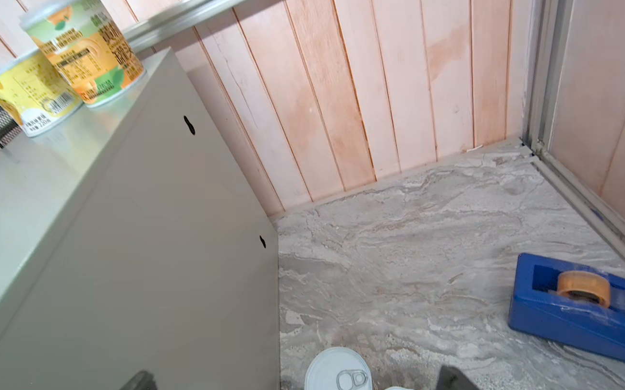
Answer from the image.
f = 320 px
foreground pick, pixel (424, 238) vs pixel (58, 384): pixel (58, 384)
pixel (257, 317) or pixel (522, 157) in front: pixel (257, 317)
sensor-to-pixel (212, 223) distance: 365 millimetres
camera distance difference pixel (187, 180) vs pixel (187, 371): 92 millimetres
